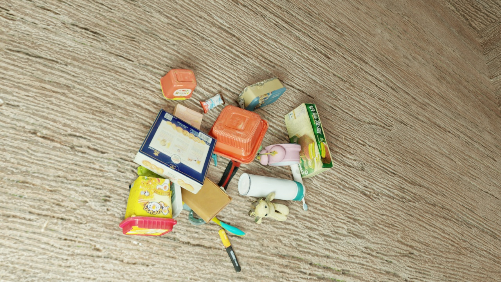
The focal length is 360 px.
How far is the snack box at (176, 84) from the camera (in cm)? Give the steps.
Edge pixels: (160, 84), (196, 84)
True size parallel to the image plane ≈ 10.8 cm
Size in the image = 196 - 160 = 36 px
Distance from the camera = focal length * true size / size in the image = 360 * 10.8 / 36 = 108.0 cm
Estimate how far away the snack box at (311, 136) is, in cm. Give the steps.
Edge pixels: (297, 106), (318, 173)
True size parallel to the image plane ≈ 24.4 cm
Size in the image = sqrt((318 - 297)^2 + (173 - 106)^2) = 70 px
Distance from the camera = focal length * true size / size in the image = 360 * 24.4 / 70 = 125.5 cm
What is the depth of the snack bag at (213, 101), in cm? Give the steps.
Edge pixels: (202, 107), (223, 98)
True size parallel to the image plane ≈ 7.3 cm
Size in the image = sqrt((223 - 202)^2 + (107 - 98)^2) = 23 px
Distance from the camera = focal length * true size / size in the image = 360 * 7.3 / 23 = 114.3 cm
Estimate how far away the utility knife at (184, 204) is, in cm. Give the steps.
Edge pixels: (129, 185), (191, 209)
True size parallel to the image plane ≈ 17.3 cm
Size in the image = sqrt((191 - 129)^2 + (209 - 185)^2) = 66 px
Distance from the camera = focal length * true size / size in the image = 360 * 17.3 / 66 = 94.4 cm
